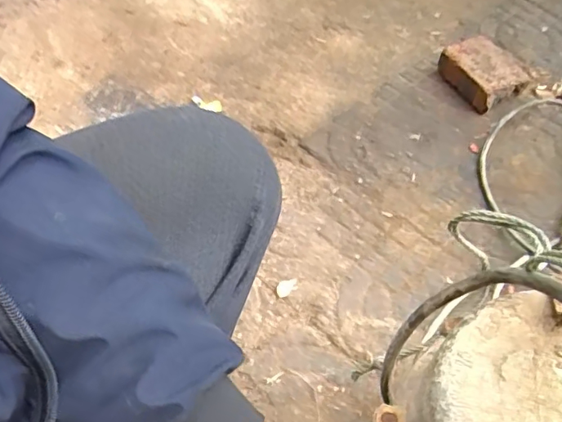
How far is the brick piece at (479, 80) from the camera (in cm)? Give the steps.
Opposite edges: (453, 43), (507, 97)
Real size ≈ 15.3 cm
Size in the image = √((507 - 453)² + (97 - 43)²) = 76 px
Focal length ≈ 530 px
Distance = focal length · real size / size in the image = 530 · 15.3 / 76 = 106.7 cm
